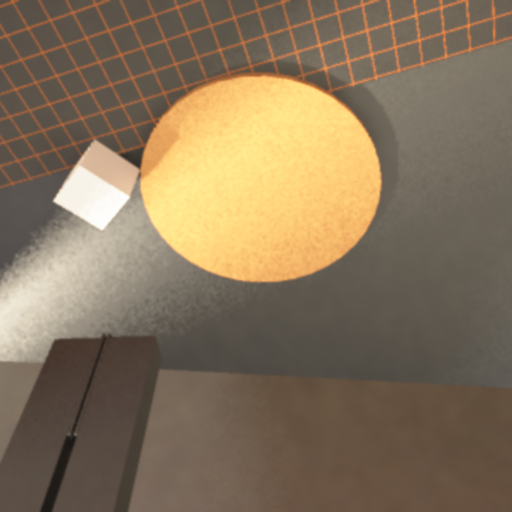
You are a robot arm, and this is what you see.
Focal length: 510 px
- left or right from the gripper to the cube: left
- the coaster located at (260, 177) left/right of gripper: right
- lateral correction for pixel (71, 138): left
